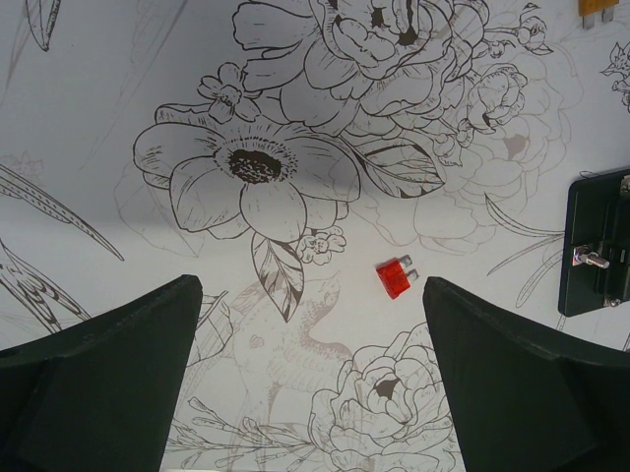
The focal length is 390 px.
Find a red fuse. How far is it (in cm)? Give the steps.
Pixel: (397, 280)
Edges: (391, 261), (406, 290)
Span in the image = √((406 − 391)² + (290 − 261)²) = 33 px
Actual span ≈ 1.8 cm
Depth = focal length × actual span / span in the image = 390 × 1.8 / 33 = 21.3 cm
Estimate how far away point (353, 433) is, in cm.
24.2
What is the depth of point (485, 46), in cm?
17.3
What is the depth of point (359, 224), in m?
0.192
